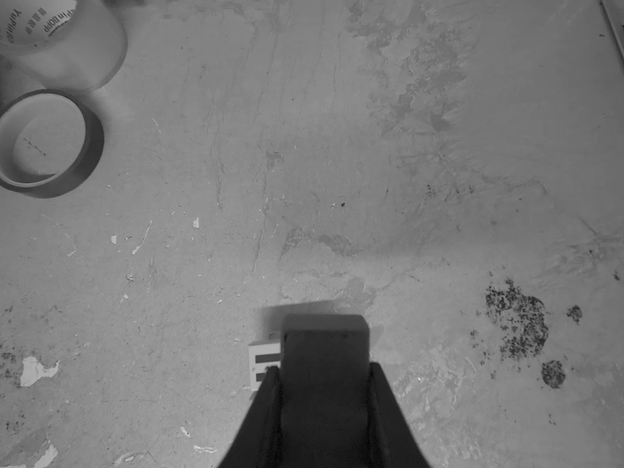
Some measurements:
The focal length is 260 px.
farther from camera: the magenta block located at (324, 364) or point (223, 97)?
It's point (223, 97).
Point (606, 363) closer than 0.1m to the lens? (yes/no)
No
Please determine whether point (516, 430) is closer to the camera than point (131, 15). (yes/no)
Yes
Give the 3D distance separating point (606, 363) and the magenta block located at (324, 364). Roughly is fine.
It comes to 0.26m.
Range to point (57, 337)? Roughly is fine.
Estimated at 0.22m.
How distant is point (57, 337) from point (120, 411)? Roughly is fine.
About 0.08m, straight-line.
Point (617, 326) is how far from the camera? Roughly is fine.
Approximately 0.20m.
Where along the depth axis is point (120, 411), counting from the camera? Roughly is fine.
0.21m, roughly.
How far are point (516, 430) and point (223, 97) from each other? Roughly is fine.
Approximately 0.36m.
